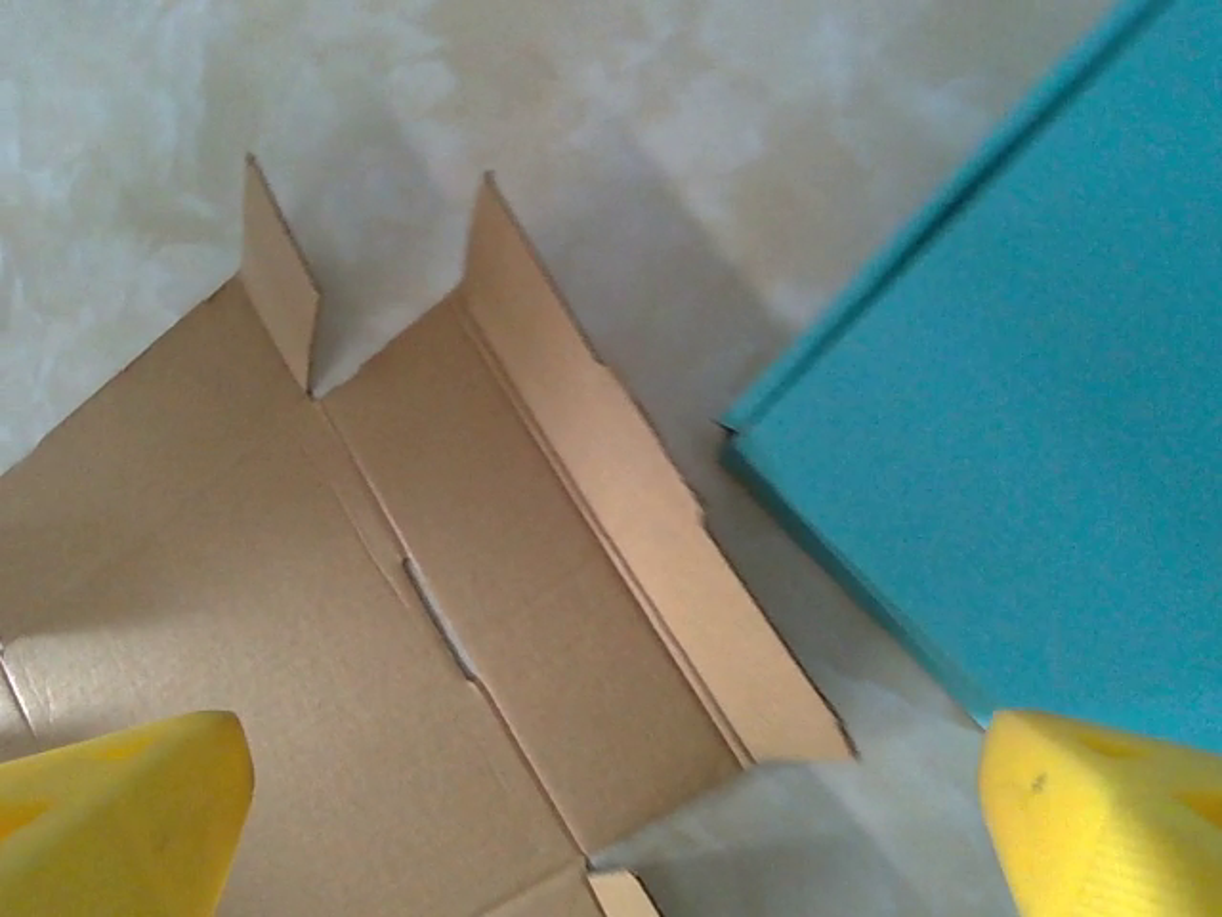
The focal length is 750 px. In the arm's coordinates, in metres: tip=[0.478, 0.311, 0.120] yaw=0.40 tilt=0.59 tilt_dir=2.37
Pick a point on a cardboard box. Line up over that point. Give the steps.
Cardboard box: pixel (451, 587)
Spot straight below the gripper: (707, 649)
Offset right in the picture ~ -0.074 m
Offset up in the picture ~ 0.012 m
Picture right, in the arm's axes = (cos(yaw), sin(yaw)) = (cos(0.40), sin(0.40)) = (0.921, 0.389)
Picture up, in the arm's axes = (-sin(yaw), cos(yaw)) = (-0.389, 0.921)
Move = offset right * picture right + offset up * picture up = -0.074 * (0.921, 0.389) + 0.012 * (-0.389, 0.921) = (-0.073, -0.018) m
New position = tip + move = (0.478, 0.311) + (-0.073, -0.018) = (0.405, 0.293) m
Distance to move = sqrt((-0.073)**2 + (-0.018)**2) = 0.075 m
Already lined up (within 0.02 m)? 0.075 >= 0.02, so no
